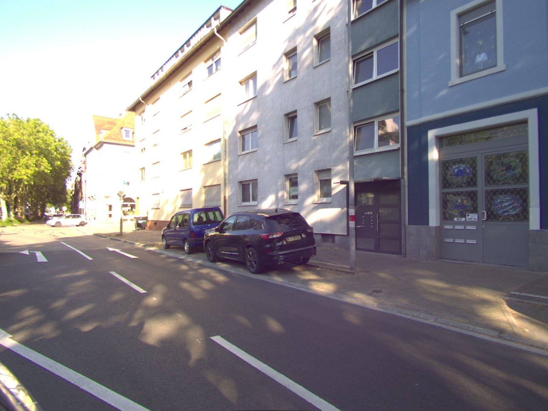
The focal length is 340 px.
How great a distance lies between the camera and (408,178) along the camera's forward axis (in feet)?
35.5

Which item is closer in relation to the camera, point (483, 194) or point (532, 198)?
point (532, 198)

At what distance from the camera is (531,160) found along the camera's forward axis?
8.31 metres

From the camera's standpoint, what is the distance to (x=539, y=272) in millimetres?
7851

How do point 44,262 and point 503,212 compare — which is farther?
point 44,262

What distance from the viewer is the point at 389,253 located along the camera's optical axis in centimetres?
1158

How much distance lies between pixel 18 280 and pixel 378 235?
1025 centimetres

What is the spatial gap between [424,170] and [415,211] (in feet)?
4.18

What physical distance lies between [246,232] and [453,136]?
6.56 meters

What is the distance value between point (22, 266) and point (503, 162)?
43.7ft

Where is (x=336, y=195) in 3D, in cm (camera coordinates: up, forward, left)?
(37, 1314, -241)

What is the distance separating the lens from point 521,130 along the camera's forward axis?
856 centimetres

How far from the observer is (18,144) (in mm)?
44291

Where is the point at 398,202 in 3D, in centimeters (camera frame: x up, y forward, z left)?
(11, 1135, -412)

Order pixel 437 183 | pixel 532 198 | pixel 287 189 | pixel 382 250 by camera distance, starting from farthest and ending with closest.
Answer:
pixel 287 189 > pixel 382 250 > pixel 437 183 > pixel 532 198

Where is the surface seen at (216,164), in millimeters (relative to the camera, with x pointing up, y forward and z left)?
(2502, 21243, 3583)

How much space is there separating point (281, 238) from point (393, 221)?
4631 mm

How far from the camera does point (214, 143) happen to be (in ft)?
71.4

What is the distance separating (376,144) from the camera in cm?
1198

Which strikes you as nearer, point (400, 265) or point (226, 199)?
point (400, 265)

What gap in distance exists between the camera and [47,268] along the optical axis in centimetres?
924

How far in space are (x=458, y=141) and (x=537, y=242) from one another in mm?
3265

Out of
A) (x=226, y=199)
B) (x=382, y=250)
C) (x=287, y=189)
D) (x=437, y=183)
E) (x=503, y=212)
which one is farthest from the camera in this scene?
(x=226, y=199)
